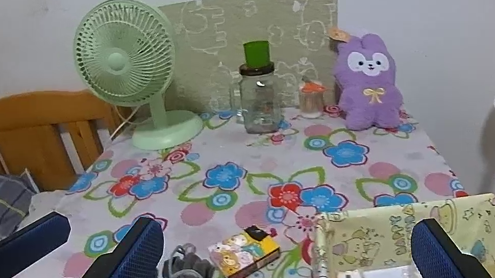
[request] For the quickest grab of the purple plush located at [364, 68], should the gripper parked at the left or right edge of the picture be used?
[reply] Right
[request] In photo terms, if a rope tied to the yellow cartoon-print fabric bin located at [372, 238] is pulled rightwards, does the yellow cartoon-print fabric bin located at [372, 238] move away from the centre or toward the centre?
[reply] Away from the centre
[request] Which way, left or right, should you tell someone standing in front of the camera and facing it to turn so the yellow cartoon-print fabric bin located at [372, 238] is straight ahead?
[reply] Left
